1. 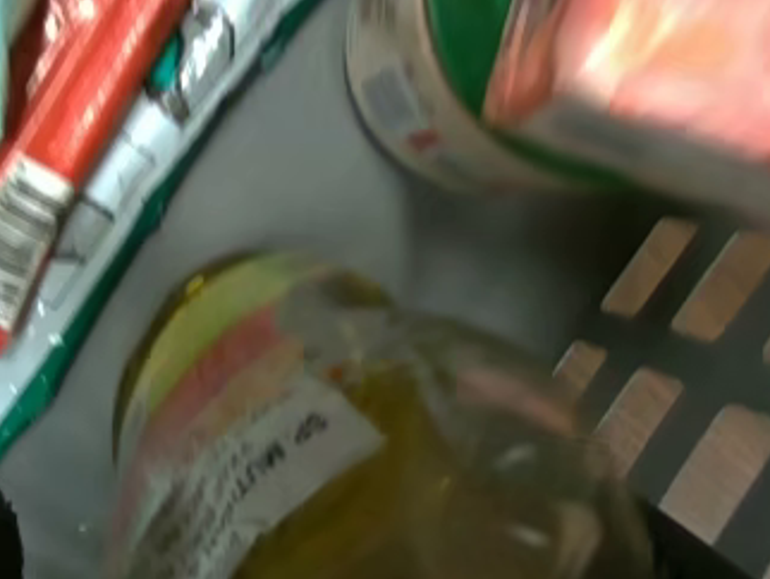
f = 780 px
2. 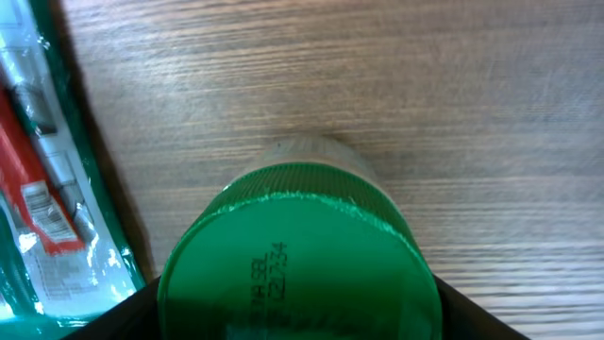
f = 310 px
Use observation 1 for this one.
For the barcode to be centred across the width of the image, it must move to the right.
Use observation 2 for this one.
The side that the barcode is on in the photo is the left.
